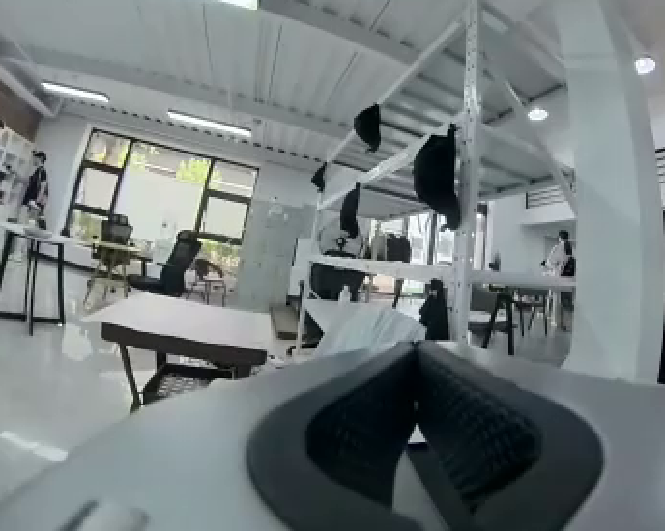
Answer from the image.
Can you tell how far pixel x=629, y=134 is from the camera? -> About 0.50 m.
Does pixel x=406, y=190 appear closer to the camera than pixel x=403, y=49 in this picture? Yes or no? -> Yes.
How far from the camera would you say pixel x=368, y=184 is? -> About 1.48 m.
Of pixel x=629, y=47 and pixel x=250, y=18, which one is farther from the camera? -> Pixel x=250, y=18.
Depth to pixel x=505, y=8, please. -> About 1.16 m.
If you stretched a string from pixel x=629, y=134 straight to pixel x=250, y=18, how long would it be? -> About 2.99 m.
